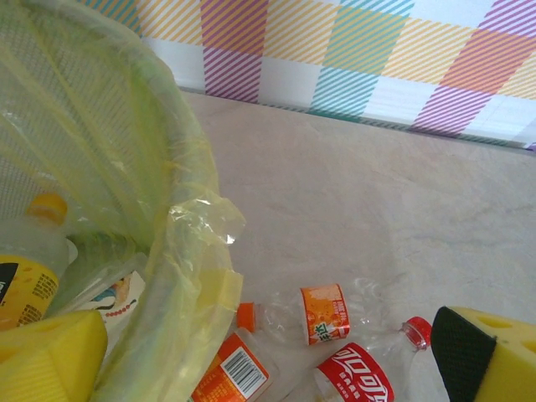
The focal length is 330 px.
The distance from the gripper fingertips to the barcode-label bottle at (x=236, y=373) is what?
Answer:
around 223mm
Give the along-axis distance from the fingertip plane to the red cola bottle at (x=356, y=379).
Answer:
around 125mm
fingertips—the orange-label bottle at (x=322, y=314) distance?
Answer:
around 250mm
Across and up/down, how far is the red cola bottle at (x=356, y=379) from where the TCP is pointing?
Answer:
right: 80mm, down: 199mm
